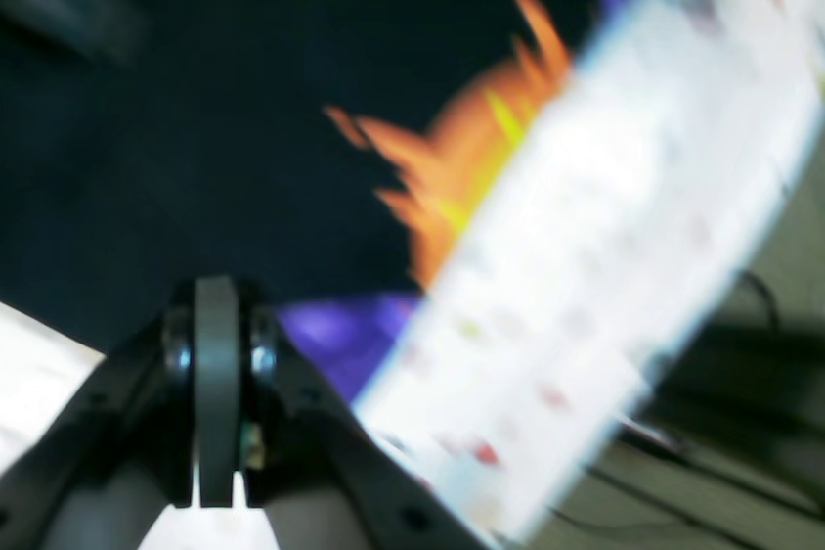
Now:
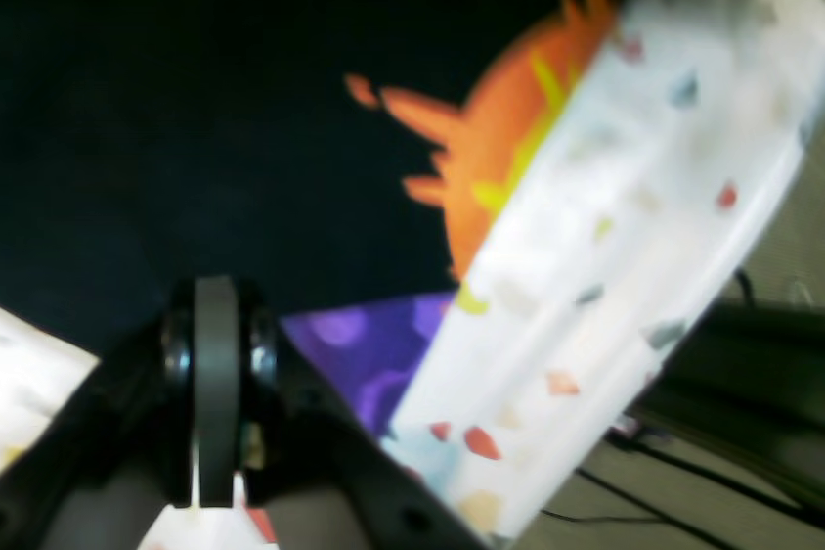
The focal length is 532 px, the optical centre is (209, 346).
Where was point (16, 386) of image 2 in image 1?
hidden
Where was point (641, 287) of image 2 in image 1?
[619, 305]
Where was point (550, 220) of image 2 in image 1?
[534, 249]
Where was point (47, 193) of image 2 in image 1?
[91, 243]
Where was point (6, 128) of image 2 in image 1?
[56, 190]
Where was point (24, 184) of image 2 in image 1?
[72, 237]
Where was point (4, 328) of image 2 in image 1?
[57, 361]
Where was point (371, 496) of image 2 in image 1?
on the gripper
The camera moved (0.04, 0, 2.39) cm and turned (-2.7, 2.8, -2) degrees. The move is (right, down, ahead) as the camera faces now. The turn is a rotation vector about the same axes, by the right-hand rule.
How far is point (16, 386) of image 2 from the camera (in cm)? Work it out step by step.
Same point in image 1: hidden, so can't triangulate
Depth ≈ 18.5 cm
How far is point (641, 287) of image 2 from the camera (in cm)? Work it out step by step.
Same point in image 1: (619, 305)
Lens distortion: small
Without the rotation = (619, 305) rotated by (2.7, -2.8, 2) degrees = (582, 295)
Disparity in x = 582 − 641 = -59 px
Pixels from centre = 582 − 209 = 373 px
Depth = (focal length × move right − pixels from centre × move ahead) / disparity = (532 × 0.04 − 373 × 2.39) / (-59) = (21.28 − 891.47) / (-59) = -870.19 / (-59) = 14.7 cm
